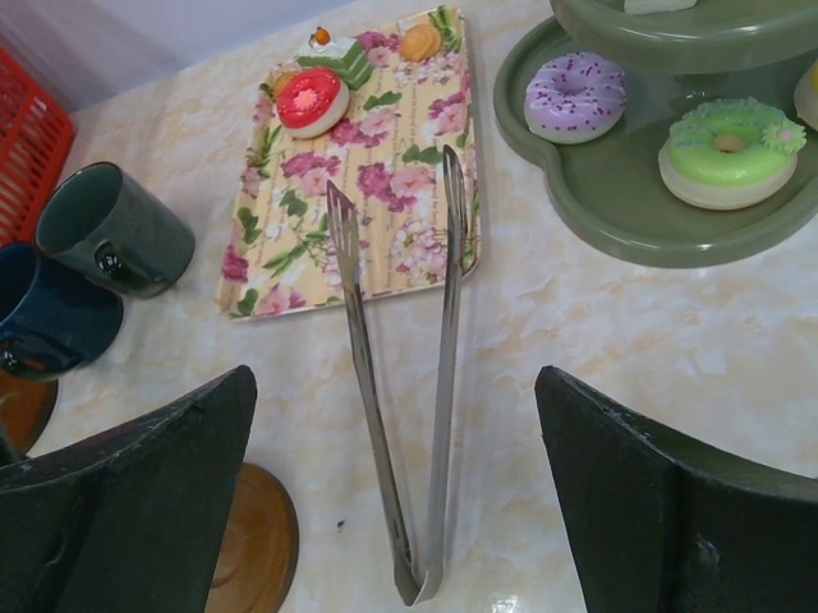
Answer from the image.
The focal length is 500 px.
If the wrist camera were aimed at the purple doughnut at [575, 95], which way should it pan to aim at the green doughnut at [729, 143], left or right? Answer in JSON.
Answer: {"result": "right"}
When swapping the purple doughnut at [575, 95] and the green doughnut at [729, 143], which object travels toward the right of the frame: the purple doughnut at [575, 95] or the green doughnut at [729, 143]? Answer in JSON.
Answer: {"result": "the purple doughnut"}
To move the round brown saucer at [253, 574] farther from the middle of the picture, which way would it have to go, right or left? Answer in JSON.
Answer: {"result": "left"}
